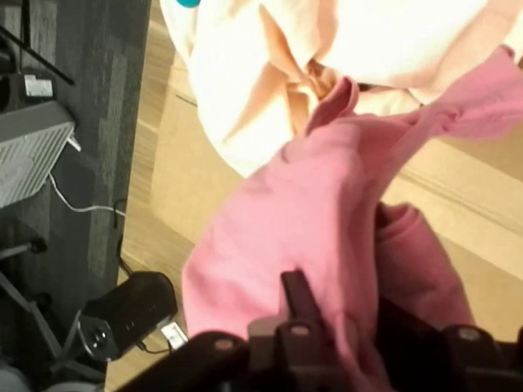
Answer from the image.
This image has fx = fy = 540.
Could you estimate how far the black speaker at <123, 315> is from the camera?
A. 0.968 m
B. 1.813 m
A
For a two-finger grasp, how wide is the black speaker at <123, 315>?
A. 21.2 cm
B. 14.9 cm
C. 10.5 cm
C
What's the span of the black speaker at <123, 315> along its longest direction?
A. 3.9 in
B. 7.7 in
B
